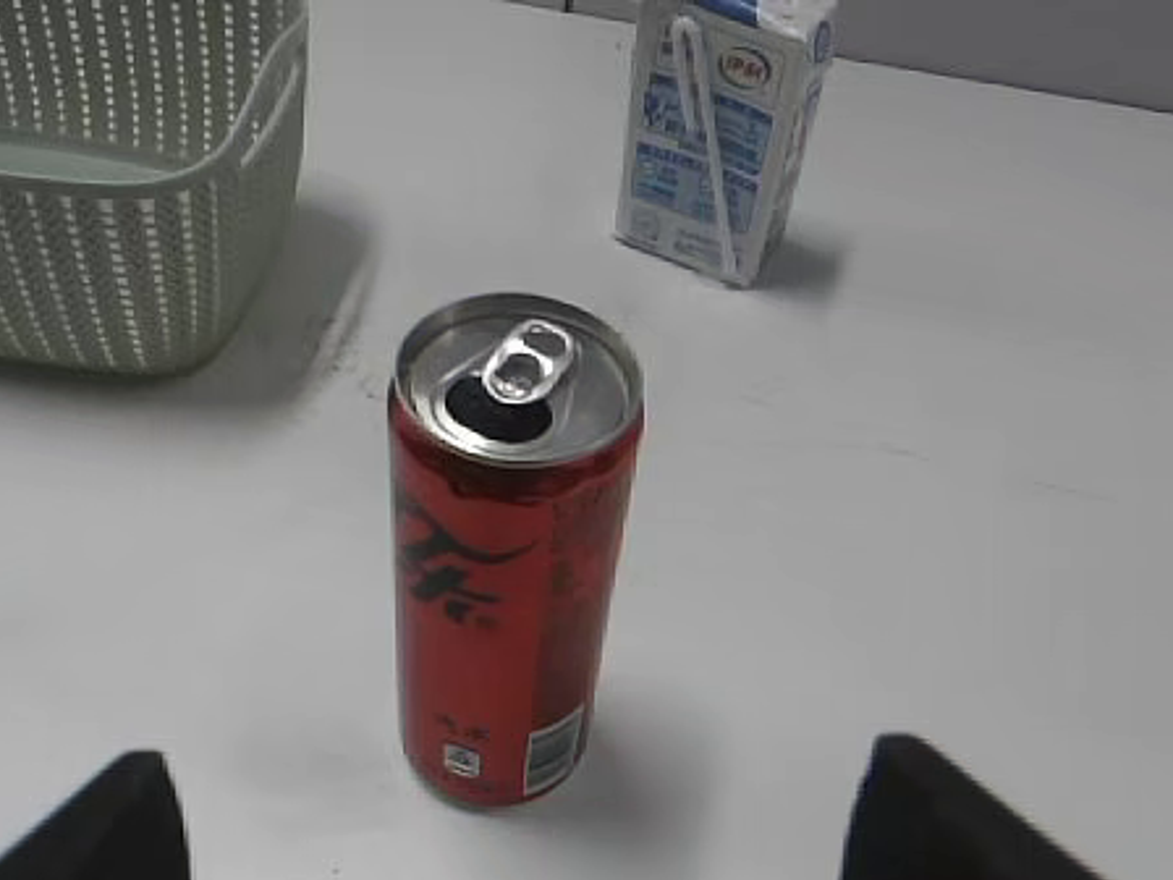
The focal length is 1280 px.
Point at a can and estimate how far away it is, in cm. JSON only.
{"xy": [517, 391], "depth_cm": 26.2}
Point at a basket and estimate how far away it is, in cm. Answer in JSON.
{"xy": [40, 182], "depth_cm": 37.5}
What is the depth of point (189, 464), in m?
0.44
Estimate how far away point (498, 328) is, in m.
0.28
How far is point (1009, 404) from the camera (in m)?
0.48
